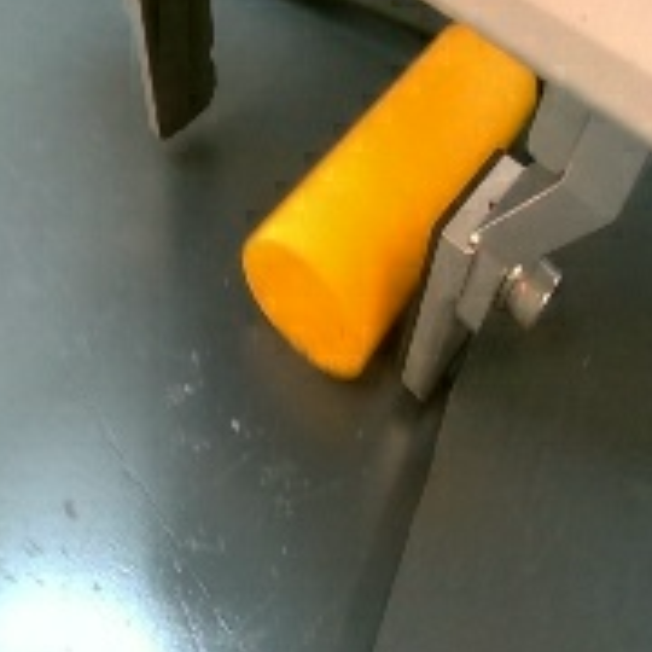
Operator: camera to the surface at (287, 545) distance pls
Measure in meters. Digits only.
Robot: 0.115
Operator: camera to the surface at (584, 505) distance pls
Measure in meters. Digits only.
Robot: 0.094
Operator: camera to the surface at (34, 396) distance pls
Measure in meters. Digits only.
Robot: 0.122
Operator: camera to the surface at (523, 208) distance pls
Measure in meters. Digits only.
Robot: 0.098
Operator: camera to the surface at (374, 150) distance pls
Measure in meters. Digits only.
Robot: 0.143
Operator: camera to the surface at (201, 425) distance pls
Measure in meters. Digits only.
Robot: 0.125
